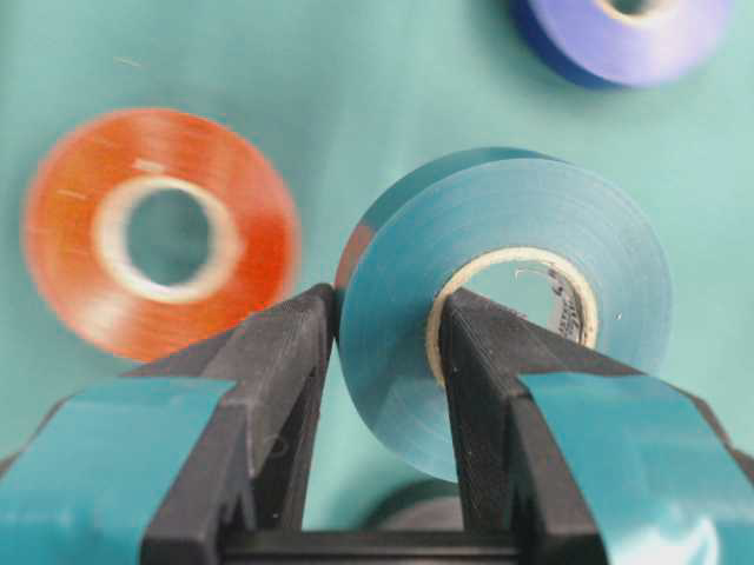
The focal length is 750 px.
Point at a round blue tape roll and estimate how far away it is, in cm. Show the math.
Location: (597, 46)
Endpoints: (530, 43), (716, 43)
Apparent span = 716 - 530 = 186 px
Actual span ~ 6.6 cm
Distance = focal length * actual span / apparent span = 750 * 6.6 / 186 = 26.6 cm
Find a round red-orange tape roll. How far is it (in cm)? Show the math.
Location: (130, 155)
Endpoints: (38, 285), (272, 168)
Apparent span = sqrt((272 - 38)**2 + (285 - 168)**2) = 262 px
Actual span ~ 7.5 cm
Distance = focal length * actual span / apparent span = 750 * 7.5 / 262 = 21.5 cm
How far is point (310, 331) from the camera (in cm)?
13.0
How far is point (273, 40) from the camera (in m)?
0.24
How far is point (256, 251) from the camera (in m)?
0.23
